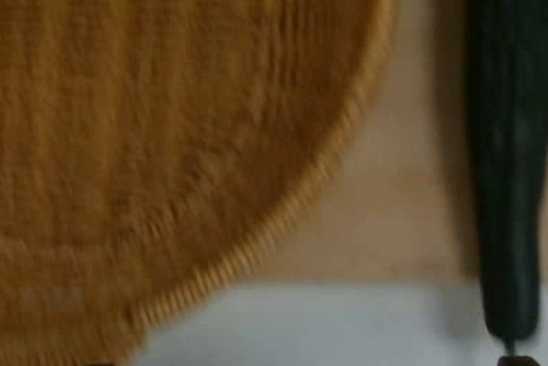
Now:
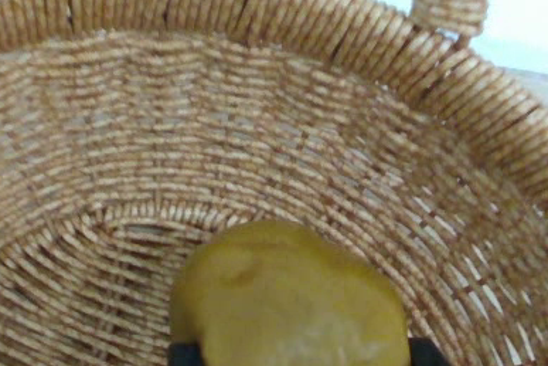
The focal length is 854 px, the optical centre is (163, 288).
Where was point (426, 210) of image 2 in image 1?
out of view
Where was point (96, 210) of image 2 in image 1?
out of view
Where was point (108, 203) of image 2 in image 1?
out of view
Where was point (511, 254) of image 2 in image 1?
out of view
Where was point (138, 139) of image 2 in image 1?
out of view
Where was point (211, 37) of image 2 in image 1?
out of view
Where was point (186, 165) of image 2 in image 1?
out of view
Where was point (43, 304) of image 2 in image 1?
out of view
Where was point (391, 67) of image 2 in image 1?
out of view
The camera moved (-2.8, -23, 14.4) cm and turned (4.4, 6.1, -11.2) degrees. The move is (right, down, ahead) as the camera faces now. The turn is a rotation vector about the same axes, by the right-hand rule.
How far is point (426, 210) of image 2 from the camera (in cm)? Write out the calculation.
Match in image 1: out of view, so can't triangulate
Estimated depth ≈ 25.2 cm
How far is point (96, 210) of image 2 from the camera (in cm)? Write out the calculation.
Match in image 1: out of view, so can't triangulate
Estimated depth ≈ 27.7 cm
